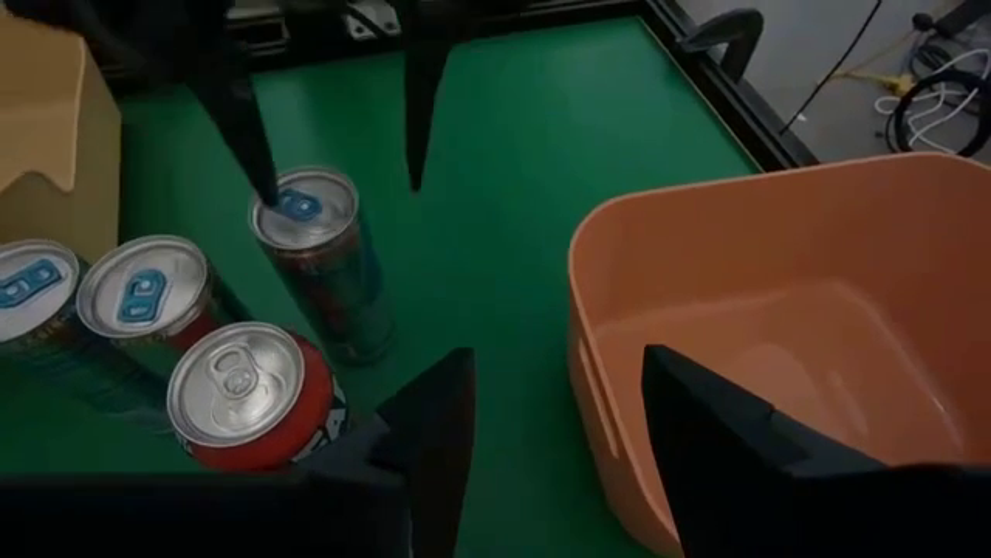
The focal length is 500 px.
(1) How far must the fingertips go to be at the dark can at pixel <157, 299>?
[A] 344 mm
[B] 189 mm
Solution: B
(2) What is the fingertip distance to the orange bin at pixel <802, 276>?
[A] 339 mm
[B] 161 mm
Solution: A
